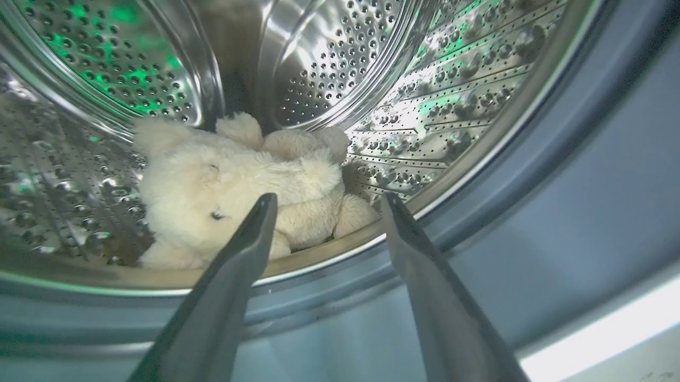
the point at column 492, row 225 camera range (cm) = 15
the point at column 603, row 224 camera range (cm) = 11
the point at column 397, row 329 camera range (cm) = 14
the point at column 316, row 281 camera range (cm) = 18
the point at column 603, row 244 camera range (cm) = 11
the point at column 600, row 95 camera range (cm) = 11
